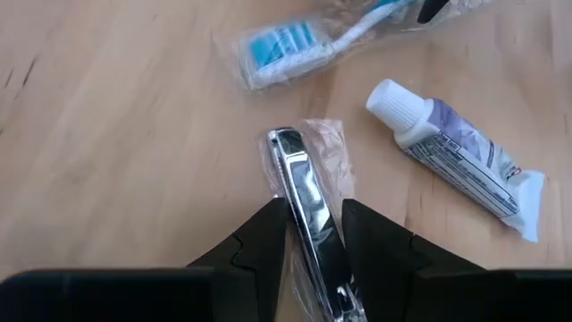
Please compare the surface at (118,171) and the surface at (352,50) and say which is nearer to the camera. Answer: The surface at (118,171).
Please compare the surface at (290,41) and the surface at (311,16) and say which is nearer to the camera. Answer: The surface at (290,41).
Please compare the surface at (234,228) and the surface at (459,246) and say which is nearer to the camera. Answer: The surface at (234,228).
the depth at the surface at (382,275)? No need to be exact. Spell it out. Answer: Seven centimetres.
